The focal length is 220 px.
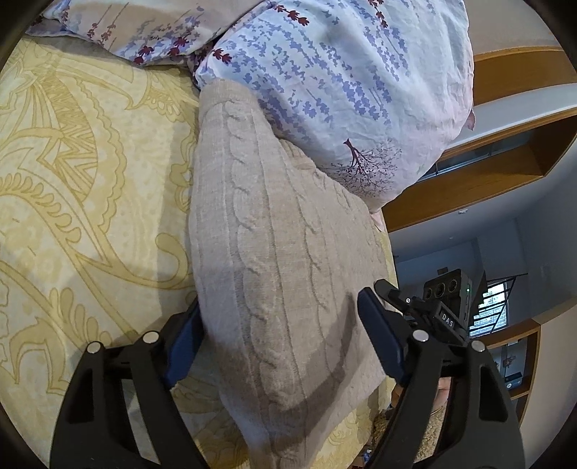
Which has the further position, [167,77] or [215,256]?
[167,77]

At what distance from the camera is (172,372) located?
6.1cm

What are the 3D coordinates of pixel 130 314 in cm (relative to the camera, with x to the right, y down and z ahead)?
(-7.2, 3.6, 7.8)

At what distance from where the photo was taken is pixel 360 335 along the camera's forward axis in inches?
5.34

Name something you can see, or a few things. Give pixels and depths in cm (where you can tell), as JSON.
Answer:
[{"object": "floral pillow", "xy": [343, 90], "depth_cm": 16.4}, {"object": "yellow patterned bed", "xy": [90, 202]}]

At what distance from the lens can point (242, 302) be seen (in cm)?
8.4

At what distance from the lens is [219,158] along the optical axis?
0.10m

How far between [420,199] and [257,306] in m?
1.67

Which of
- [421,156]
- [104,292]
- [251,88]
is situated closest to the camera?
[104,292]

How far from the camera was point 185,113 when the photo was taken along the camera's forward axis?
130mm

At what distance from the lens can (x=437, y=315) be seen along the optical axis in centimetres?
17.3

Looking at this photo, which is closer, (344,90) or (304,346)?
(304,346)

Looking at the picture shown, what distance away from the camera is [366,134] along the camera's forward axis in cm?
20.9

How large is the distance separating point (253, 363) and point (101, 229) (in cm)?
9.1

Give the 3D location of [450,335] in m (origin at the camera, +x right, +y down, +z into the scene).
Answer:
(0.179, 0.110, 0.177)

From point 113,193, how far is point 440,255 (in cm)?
464.4

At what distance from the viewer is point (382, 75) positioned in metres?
0.15

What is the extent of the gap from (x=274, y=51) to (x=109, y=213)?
0.516ft
